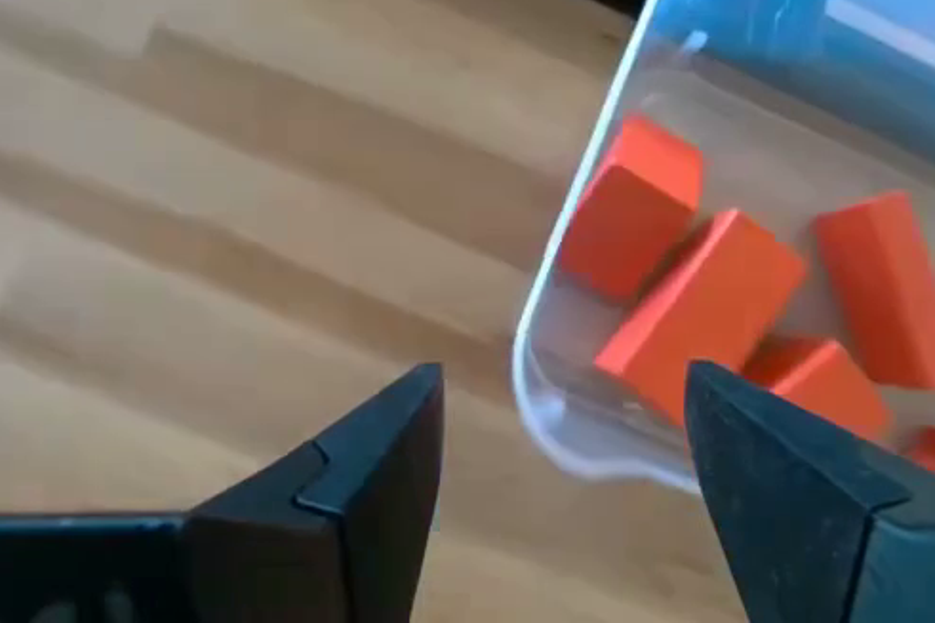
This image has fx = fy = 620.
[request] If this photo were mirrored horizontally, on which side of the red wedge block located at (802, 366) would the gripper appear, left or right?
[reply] Right.
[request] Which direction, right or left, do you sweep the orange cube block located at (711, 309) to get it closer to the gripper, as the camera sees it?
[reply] Left.
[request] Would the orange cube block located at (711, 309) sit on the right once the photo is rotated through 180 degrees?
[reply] No.
